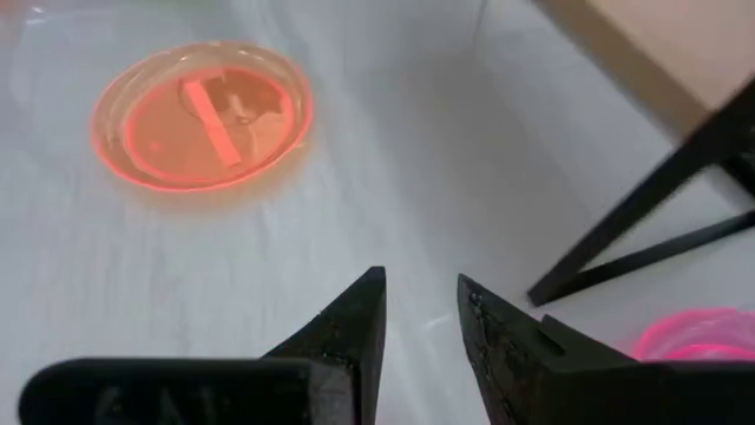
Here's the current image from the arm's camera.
**When you look at this picture and think about how far things are from the camera, which would you say is nearer, the shelf leg at <624, 216> or the orange plate at <203, 115>?**
Closer: the shelf leg

**Teleop here, how wide is the orange plate at <203, 115> so I can set the jaws, in cm?**
About 16.1cm across.

